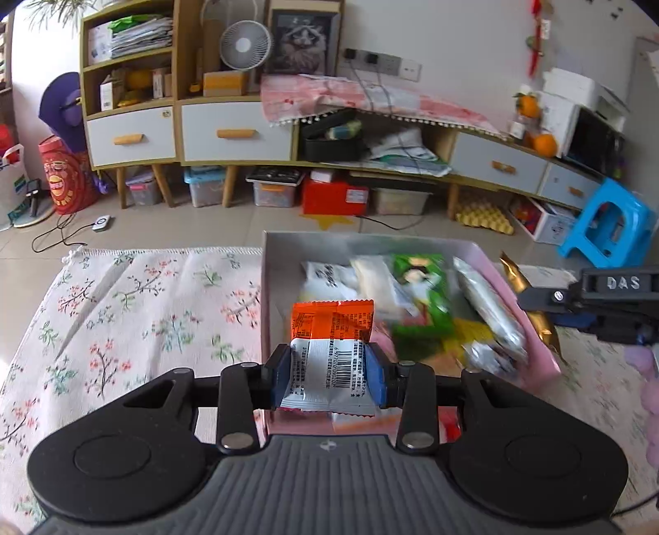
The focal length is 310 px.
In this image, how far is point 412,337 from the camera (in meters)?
0.246

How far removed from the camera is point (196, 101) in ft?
2.495

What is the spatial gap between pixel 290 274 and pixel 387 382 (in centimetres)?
22.2

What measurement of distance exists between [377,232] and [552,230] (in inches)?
34.93

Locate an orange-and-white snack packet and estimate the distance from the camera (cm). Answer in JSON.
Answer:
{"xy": [332, 350], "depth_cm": 14.2}

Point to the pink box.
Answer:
[505,284]

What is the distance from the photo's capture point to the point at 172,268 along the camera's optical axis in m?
0.305

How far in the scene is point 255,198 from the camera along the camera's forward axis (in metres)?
1.057

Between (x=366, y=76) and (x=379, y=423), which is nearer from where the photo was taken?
(x=379, y=423)

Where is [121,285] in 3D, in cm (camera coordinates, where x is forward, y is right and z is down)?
(27.7, -22.1, 0.6)

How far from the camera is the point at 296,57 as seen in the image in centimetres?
90.4

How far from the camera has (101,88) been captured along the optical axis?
673 mm

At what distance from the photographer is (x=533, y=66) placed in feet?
2.895

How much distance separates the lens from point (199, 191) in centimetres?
100.8

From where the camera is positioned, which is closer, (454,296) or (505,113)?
(454,296)

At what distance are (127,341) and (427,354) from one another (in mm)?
259

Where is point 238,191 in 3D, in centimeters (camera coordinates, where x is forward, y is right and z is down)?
(106.7, -32.5, -32.6)

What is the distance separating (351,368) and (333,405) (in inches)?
0.74

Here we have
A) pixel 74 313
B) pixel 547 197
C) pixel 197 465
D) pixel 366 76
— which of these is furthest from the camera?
pixel 547 197
